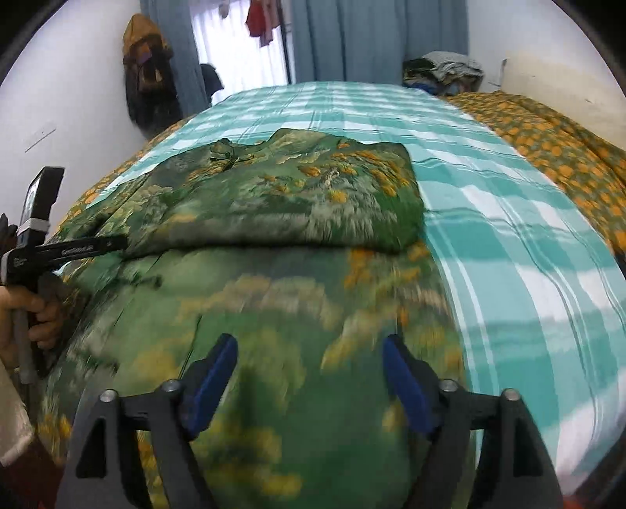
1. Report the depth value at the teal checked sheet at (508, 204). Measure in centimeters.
28
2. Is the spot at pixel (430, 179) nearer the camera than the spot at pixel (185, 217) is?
no
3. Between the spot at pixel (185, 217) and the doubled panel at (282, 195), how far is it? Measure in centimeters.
10
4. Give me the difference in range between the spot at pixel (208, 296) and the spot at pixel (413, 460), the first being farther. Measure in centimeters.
9
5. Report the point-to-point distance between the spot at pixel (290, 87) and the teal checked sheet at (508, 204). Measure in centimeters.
145
